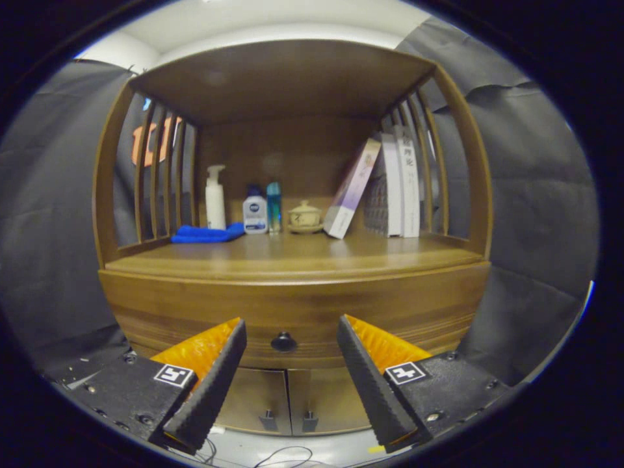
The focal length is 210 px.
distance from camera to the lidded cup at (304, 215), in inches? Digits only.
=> 18.9
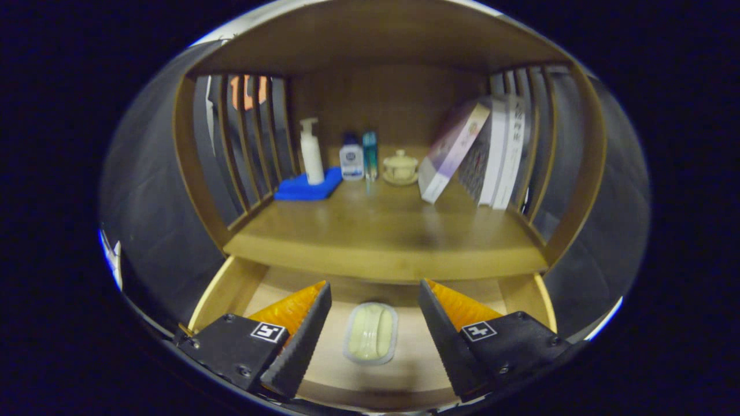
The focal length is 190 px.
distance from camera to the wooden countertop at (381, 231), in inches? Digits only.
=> 11.8
